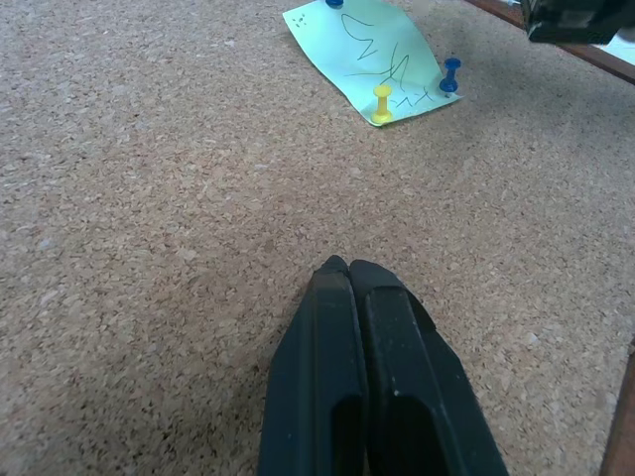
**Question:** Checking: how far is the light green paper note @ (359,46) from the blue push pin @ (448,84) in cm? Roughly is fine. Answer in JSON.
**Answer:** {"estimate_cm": 4}

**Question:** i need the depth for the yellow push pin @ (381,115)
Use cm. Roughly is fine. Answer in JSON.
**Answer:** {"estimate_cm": 15}

